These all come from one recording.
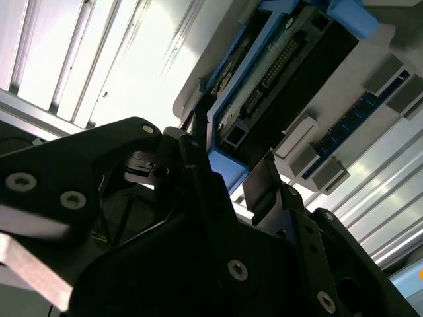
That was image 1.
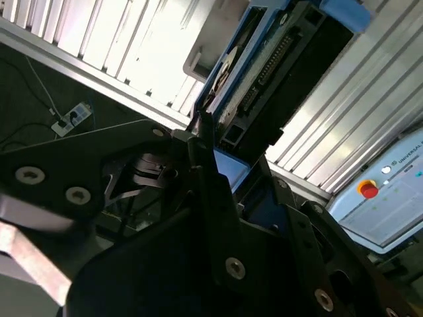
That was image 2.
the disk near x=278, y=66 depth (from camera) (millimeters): 107
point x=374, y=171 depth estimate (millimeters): 509
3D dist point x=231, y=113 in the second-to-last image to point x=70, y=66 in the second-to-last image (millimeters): 207
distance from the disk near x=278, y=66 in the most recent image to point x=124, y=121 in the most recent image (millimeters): 1350
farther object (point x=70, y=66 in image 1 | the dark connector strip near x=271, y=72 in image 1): point x=70, y=66 in image 1
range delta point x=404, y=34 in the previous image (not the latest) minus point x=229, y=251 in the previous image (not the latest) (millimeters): 48
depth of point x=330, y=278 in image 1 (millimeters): 75
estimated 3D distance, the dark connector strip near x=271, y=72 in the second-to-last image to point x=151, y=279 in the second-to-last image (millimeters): 91
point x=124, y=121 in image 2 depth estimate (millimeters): 1362
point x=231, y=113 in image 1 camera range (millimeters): 123
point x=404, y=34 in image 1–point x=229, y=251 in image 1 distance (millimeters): 123
